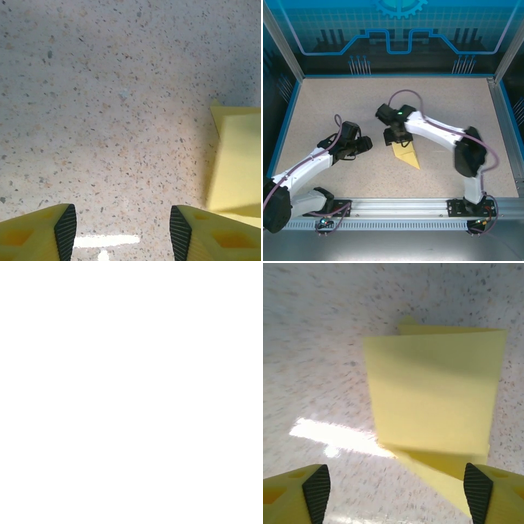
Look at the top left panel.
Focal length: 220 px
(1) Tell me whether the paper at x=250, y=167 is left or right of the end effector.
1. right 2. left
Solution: 1
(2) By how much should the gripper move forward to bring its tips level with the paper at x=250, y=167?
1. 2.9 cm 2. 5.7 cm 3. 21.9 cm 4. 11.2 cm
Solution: 4
